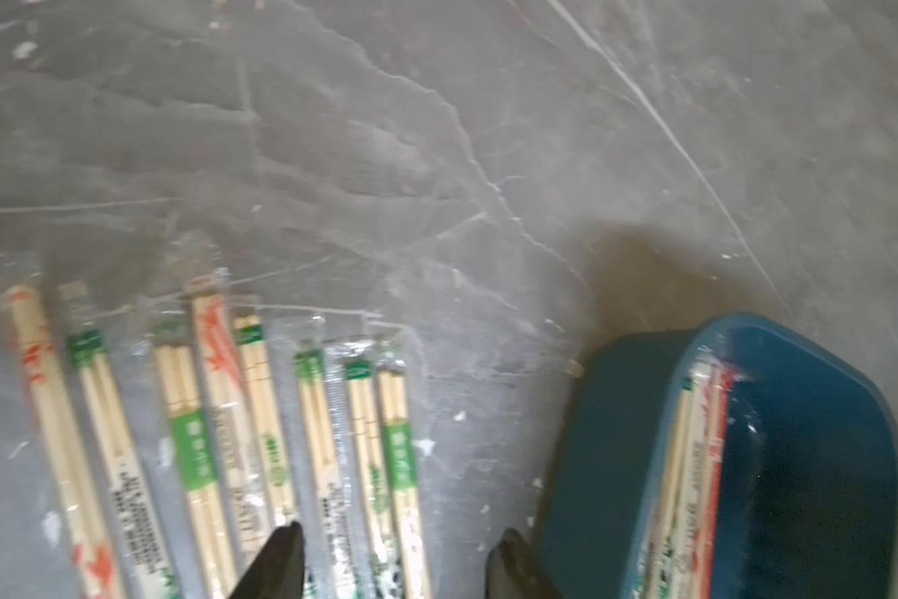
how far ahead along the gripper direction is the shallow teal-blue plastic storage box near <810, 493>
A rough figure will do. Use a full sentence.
Only counting the approach direction, the shallow teal-blue plastic storage box near <810, 493> is forward of the fingertip plane by 11 centimetres.

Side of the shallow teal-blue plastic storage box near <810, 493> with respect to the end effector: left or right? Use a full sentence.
The shallow teal-blue plastic storage box near <810, 493> lies to the gripper's right.

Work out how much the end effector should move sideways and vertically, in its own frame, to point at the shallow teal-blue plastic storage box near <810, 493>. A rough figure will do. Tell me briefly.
Move 23 centimetres right and 11 centimetres down.

